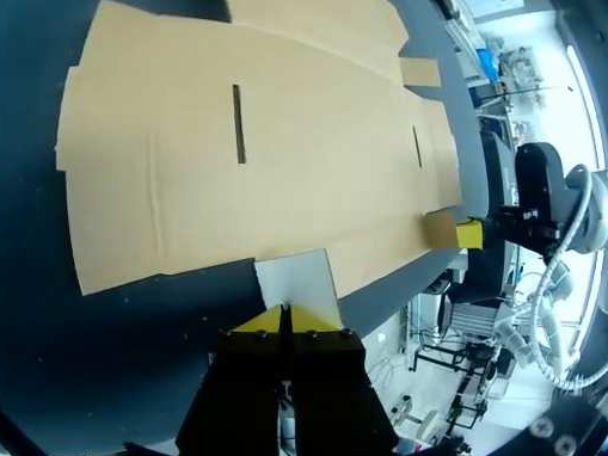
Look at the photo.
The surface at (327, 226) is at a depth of 154 mm.
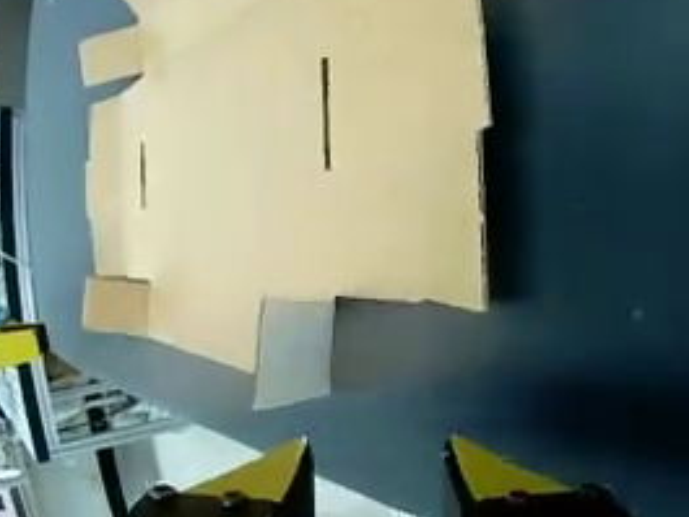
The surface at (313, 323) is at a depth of 200 mm.
